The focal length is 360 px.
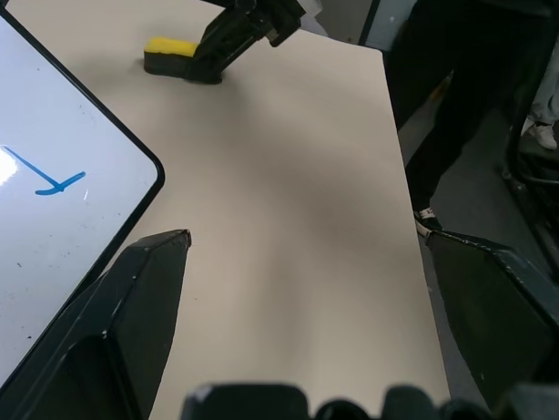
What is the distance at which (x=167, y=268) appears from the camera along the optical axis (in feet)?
0.269

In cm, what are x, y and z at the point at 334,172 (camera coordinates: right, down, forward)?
(4.1, -2.8, 26.8)

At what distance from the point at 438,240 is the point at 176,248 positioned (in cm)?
7.0

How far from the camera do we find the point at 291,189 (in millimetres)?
242

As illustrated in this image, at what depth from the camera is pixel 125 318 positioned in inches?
2.43

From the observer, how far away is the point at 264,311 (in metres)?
0.173

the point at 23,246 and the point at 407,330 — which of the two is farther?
the point at 407,330

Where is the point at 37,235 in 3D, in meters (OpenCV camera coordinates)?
(-0.090, 0.010, 0.133)

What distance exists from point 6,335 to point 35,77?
11.1cm

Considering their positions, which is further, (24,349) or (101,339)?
(24,349)

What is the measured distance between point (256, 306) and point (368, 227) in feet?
0.324

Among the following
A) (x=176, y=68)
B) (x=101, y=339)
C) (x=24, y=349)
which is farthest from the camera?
(x=176, y=68)

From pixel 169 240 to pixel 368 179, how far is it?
21.0 centimetres

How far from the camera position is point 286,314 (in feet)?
0.575

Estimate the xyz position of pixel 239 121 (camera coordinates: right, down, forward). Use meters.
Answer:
(-0.032, -0.071, 0.288)

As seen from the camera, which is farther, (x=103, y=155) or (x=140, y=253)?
(x=103, y=155)

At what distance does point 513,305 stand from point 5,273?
0.483 feet

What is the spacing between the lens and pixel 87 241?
0.484 ft

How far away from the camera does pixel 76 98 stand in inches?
6.74

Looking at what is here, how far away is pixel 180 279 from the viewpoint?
3.73 inches

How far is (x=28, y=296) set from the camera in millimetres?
123

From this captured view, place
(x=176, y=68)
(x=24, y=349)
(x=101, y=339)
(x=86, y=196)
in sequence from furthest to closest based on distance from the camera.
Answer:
(x=176, y=68) → (x=86, y=196) → (x=24, y=349) → (x=101, y=339)
